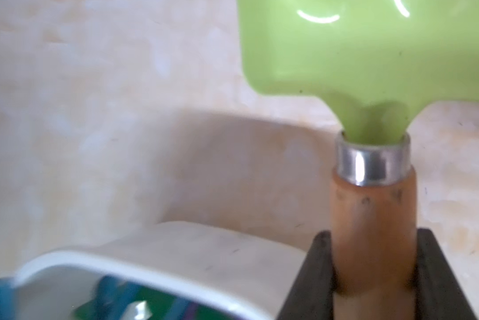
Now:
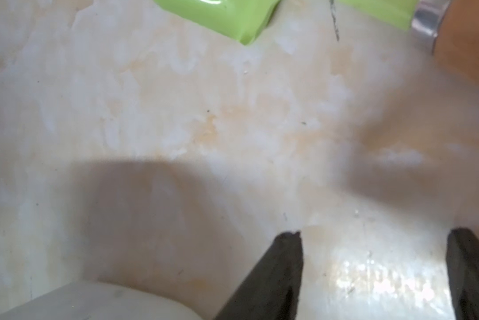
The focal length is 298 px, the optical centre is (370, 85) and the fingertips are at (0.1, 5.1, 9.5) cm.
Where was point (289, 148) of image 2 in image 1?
[443, 139]
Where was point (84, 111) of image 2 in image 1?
[216, 64]
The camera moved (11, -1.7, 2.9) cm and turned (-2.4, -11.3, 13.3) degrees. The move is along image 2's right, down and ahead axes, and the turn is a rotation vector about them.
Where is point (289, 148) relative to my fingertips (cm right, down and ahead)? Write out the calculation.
Same point in image 1: (443, 139)
Lens distortion: small
Corrected for the turn = (443, 139) rotated by (2.4, 11.3, -13.3) degrees = (518, 103)
Disparity in x = 518 - 289 = 229 px
Pixels from centre = 518 - 370 = 148 px
Depth = (focal length * move right - pixels from centre * move ahead) / disparity = (298 * 11 - 148 * 2.9) / 229 = (3278 - 429.2) / 229 = 2848.8 / 229 = 12.4 cm
Right of the camera ≈ -3.4 cm
Down from the camera ≈ 2.4 cm
From the fingertips = (right, down, depth) - fingertips = (-3.4, 2.4, 12.4) - (0.1, 5.1, 9.5) = (-3.5, -2.7, 2.9) cm
Between the fingers? no
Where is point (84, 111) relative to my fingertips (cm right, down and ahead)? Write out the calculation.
Same point in image 1: (216, 64)
Lens distortion: small
Corrected for the turn = (216, 64) rotated by (2.4, 11.3, -13.3) degrees = (282, 80)
Disparity in x = 282 - 84 = 198 px
Pixels from centre = 282 - 370 = -88 px
Depth = (focal length * move right - pixels from centre * move ahead) / disparity = (298 * 11 - (-88) * 2.9) / 198 = (3278 - (-255.2)) / 198 = 3533.2 / 198 = 17.8 cm
Right of the camera = (x - centre x) * depth / focal length = (84 - 370) * 17.8 / 298 = -17.1 cm
Down from the camera = (y - centre y) * depth / focal length = (111 - 85) * 17.8 / 298 = 1.6 cm
From the fingertips = (right, down, depth) - fingertips = (-17.1, 1.6, 17.8) - (0.1, 5.1, 9.5) = (-17.2, -3.5, 8.3) cm
Between the fingers? no
